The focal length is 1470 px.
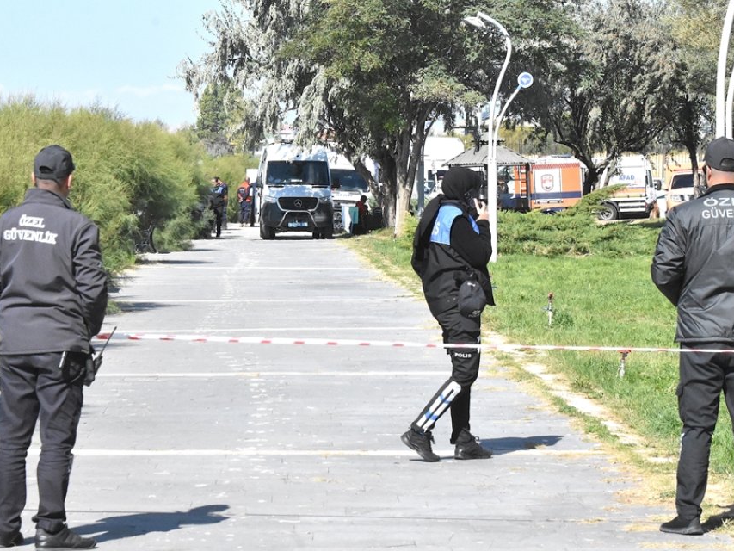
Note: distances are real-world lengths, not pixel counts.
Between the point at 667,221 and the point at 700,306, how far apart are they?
1.42 feet

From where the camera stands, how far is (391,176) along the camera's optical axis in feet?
161

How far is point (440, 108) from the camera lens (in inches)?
1745

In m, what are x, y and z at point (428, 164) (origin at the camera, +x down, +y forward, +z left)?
(-5.46, 72.48, -3.01)

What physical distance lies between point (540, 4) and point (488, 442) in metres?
35.8

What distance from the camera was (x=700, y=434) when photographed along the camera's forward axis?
22.3 ft

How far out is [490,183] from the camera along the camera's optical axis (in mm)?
29921

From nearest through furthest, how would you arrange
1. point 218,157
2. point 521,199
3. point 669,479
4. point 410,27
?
point 669,479 < point 410,27 < point 521,199 < point 218,157

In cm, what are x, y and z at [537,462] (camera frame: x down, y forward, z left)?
(110, 862, -100)

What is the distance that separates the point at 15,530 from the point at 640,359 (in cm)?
817

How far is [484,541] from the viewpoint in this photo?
6536 millimetres

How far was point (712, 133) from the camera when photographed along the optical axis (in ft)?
201

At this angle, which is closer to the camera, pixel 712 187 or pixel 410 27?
pixel 712 187

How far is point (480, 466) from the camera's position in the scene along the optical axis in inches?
337

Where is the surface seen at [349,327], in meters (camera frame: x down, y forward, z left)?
(0.60, 16.89, 0.20)

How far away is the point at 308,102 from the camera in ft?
148

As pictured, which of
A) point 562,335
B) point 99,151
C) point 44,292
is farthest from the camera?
point 99,151

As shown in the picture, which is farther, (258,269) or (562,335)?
(258,269)

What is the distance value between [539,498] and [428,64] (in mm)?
36268

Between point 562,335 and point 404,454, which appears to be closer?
point 404,454

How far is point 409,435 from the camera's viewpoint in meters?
8.69

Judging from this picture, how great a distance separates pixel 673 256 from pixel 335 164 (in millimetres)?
48943

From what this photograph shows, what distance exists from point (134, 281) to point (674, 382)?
1487 cm
